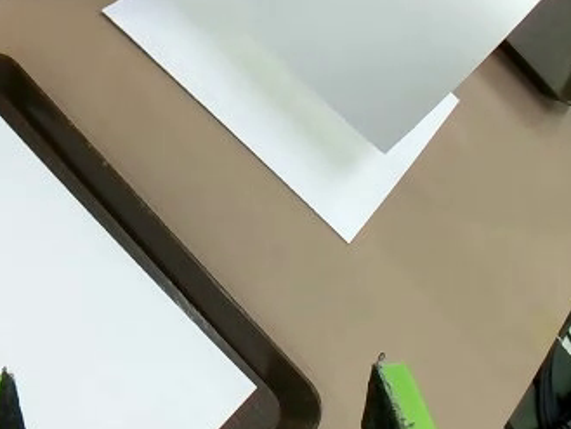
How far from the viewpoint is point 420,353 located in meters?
0.524

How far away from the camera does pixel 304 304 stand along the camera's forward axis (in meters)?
0.500

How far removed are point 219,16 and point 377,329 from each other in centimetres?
31.3

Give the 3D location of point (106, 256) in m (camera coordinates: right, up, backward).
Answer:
(-0.131, -0.031, -0.449)

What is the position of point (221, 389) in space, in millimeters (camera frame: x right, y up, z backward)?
(-45, -130, -449)

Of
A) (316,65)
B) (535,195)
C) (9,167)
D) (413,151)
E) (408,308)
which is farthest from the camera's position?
(535,195)

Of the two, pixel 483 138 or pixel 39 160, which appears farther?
pixel 483 138

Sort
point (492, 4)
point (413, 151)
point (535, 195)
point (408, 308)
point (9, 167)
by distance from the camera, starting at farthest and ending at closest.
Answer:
1. point (535, 195)
2. point (413, 151)
3. point (408, 308)
4. point (9, 167)
5. point (492, 4)

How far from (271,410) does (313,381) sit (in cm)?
4.4

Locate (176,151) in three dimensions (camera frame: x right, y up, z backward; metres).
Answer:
(-0.088, 0.051, -0.501)

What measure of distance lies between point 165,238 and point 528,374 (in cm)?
36.5

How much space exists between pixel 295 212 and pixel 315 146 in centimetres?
6.6

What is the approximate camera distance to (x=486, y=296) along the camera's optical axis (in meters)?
0.566

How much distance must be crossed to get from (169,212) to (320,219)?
128mm

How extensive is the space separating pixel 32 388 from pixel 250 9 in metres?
0.334

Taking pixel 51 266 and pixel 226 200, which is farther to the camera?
pixel 226 200

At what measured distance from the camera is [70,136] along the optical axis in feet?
1.477

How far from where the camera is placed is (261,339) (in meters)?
0.453

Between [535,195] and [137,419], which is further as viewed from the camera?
[535,195]

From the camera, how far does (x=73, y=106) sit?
1.579ft

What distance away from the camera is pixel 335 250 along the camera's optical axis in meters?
0.524

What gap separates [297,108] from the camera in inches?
21.85

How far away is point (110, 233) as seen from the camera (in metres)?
0.455
